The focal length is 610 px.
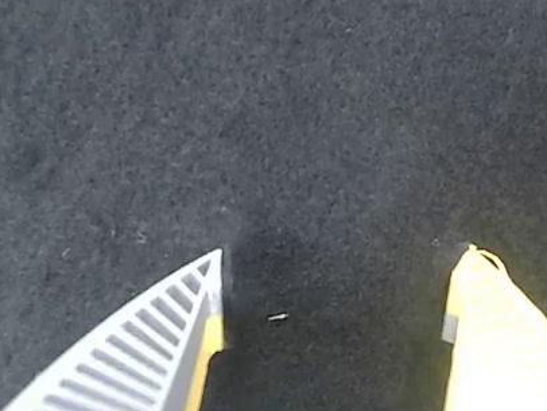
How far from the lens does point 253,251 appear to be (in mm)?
143

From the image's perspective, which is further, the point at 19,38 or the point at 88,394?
the point at 19,38

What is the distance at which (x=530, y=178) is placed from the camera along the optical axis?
6.03 inches

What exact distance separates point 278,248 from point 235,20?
55 millimetres

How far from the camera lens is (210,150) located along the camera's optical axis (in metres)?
0.143

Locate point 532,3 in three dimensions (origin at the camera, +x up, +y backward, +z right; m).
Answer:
(0.051, -0.155, 0.066)

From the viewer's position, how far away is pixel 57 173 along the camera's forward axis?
0.452 feet

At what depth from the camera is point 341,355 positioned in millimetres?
145

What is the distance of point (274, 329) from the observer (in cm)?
14.3

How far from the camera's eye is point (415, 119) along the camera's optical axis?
150 millimetres

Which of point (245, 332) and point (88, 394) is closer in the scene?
point (88, 394)

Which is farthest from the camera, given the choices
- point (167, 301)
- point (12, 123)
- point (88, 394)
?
point (12, 123)

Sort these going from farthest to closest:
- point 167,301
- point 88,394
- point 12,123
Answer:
1. point 12,123
2. point 167,301
3. point 88,394

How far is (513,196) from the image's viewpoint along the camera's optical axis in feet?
0.500

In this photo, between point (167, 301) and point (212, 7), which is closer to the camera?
point (167, 301)

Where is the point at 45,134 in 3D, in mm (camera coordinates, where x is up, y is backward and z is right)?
(16, -138, -52)

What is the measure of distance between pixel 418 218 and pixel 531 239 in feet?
0.095

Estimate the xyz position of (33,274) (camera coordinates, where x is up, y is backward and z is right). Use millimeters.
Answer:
(-15, -136, -53)

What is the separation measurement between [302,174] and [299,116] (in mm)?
14

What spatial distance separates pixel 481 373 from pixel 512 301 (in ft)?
0.083

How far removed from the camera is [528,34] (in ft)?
0.508

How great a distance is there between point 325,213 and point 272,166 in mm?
17
